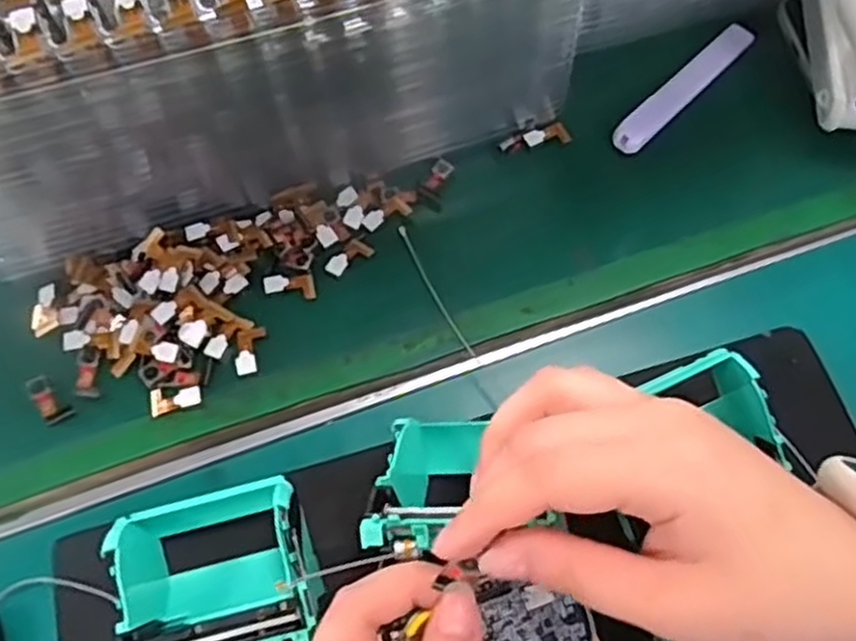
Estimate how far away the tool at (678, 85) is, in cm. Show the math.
Edges: (616, 150), (745, 27)
Physical span parallel to the image plane ≈ 9.5 cm
Span in the image = √((745 − 616)² + (150 − 27)²) = 178 px
Focal length ≈ 750 px
Depth = focal length × physical span ÷ span in the image = 750 × 9.5 ÷ 178 = 40.0 cm
